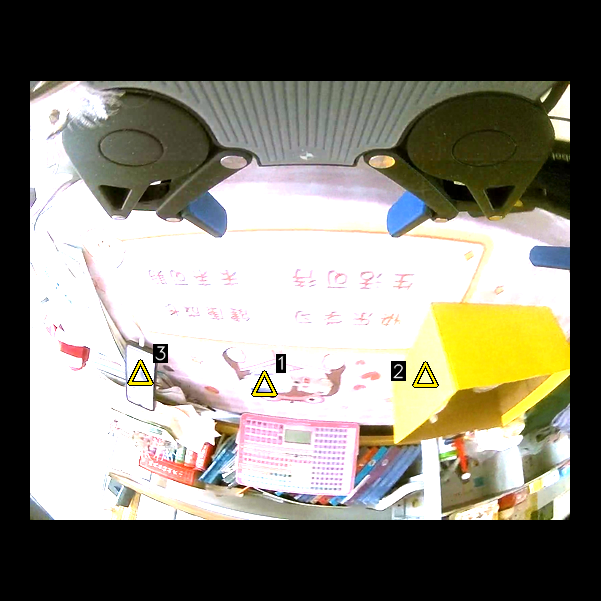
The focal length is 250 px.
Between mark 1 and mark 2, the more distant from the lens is mark 1.
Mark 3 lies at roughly 41.3 cm from the camera.
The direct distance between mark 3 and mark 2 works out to 50.6 cm.
